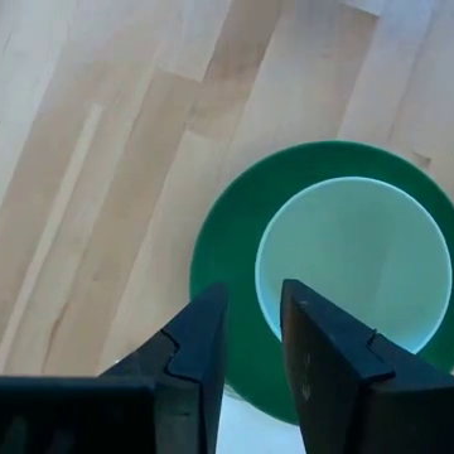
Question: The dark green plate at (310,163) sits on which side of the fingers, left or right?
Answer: right

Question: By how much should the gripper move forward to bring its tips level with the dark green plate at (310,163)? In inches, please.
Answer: 10.6in

